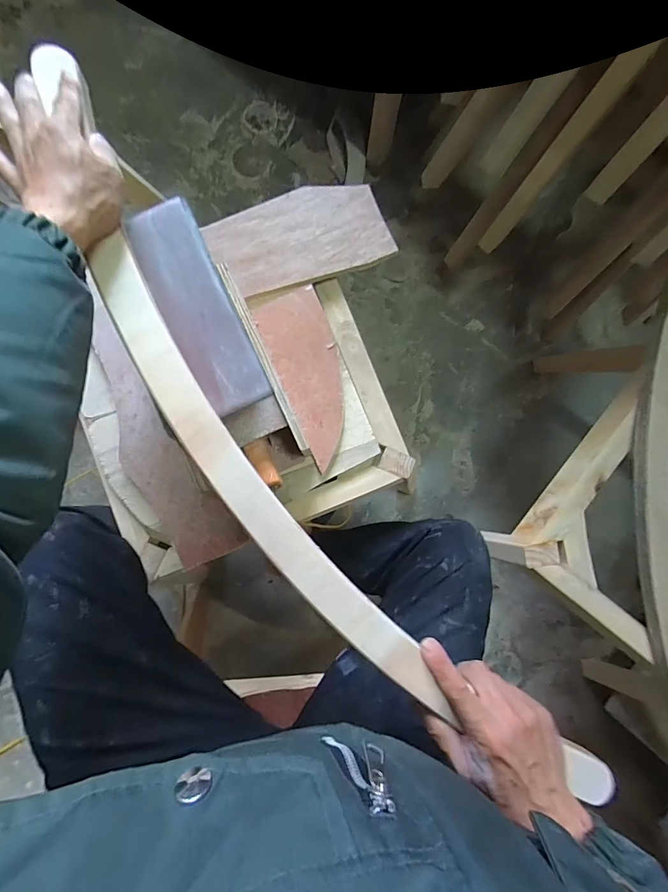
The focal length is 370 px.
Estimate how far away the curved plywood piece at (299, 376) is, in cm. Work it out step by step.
Opposite edges: (262, 298), (331, 463)
Physical size ≈ 26.0 cm
Size in the image = sqrt((331 - 262)^2 + (463 - 298)^2) = 179 px
Distance = focal length * physical size / size in the image = 370 * 26.0 / 179 = 53.7 cm
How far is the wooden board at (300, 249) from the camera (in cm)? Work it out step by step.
Opposite edges: (213, 261), (378, 207)
Physical size ≈ 26.2 cm
Size in the image = sqrt((378 - 213)^2 + (261 - 207)^2) = 174 px
Distance = focal length * physical size / size in the image = 370 * 26.2 / 174 = 55.7 cm
